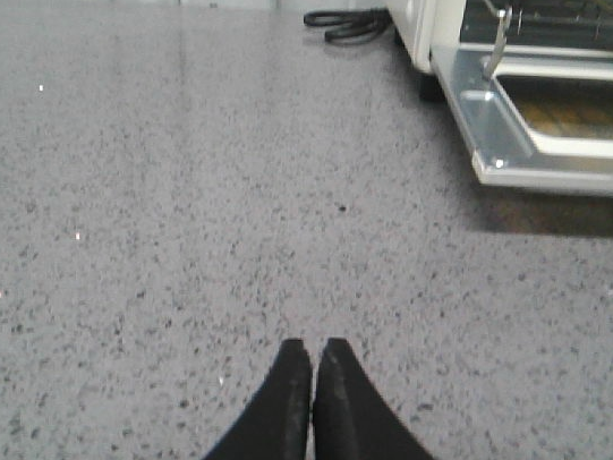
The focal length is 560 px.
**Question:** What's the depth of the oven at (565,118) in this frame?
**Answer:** 373 mm

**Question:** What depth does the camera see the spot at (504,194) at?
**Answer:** 285 mm

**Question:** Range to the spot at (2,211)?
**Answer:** 257 mm

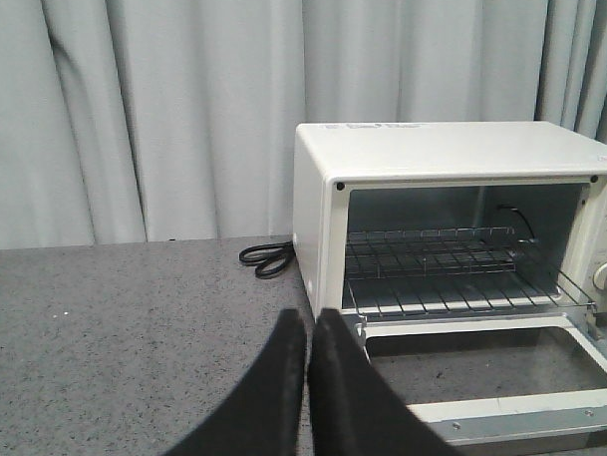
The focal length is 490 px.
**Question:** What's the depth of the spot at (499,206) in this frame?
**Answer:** 690 mm

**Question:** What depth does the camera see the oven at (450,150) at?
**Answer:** 534 mm

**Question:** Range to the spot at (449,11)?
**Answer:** 678 mm

